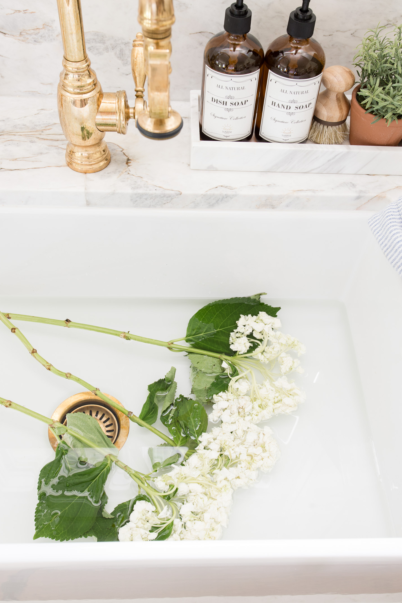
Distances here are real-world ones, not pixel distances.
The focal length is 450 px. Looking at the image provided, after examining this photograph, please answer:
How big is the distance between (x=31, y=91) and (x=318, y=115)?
0.50 m

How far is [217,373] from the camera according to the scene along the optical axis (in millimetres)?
720

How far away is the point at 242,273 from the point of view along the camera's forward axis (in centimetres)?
80

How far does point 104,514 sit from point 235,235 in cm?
46

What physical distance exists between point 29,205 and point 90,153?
0.13 meters

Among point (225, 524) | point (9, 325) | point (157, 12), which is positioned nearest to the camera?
point (157, 12)

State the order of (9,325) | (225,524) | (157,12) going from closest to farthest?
(157,12) < (225,524) < (9,325)

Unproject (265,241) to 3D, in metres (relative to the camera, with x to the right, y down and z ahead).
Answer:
(0.11, -0.10, 0.75)

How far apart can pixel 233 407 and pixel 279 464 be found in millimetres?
121

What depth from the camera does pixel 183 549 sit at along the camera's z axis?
1.45 ft

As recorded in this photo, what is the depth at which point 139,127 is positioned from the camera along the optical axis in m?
0.51

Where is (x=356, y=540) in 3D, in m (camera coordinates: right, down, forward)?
(0.16, 0.24, 0.46)

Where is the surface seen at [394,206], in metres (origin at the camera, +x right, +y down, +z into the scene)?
(0.28, -0.14, 0.64)

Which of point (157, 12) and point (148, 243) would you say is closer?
point (157, 12)

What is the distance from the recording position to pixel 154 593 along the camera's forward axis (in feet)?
1.89

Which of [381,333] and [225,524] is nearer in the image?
[225,524]

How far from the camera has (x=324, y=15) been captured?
2.31ft

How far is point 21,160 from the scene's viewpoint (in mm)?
720

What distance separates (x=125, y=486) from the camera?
2.16ft

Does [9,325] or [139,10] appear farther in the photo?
[9,325]

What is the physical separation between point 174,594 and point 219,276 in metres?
0.48

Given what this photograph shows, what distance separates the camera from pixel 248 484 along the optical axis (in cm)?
62

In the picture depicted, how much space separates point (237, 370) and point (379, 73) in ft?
1.60
